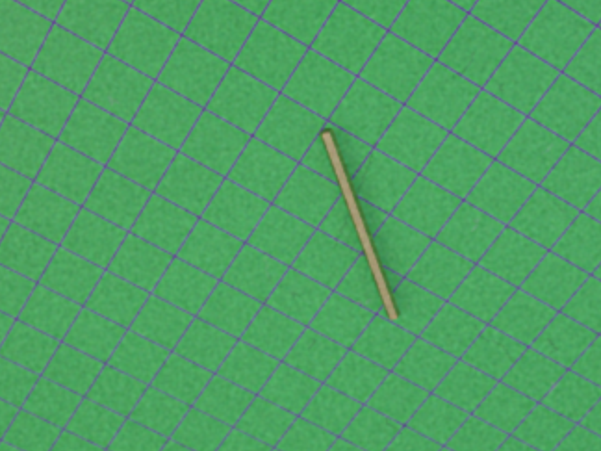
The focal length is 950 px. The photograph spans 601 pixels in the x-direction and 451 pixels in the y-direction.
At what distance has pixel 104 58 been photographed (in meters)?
0.209

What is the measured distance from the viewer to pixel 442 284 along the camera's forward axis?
232 mm

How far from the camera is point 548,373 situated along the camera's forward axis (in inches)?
9.56

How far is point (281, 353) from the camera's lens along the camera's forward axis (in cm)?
24.4

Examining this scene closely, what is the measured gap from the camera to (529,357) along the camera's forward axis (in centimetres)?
24.1

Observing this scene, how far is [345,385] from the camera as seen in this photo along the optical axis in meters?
0.248

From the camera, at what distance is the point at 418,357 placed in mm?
242

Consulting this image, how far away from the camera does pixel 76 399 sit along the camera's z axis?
10.00 inches
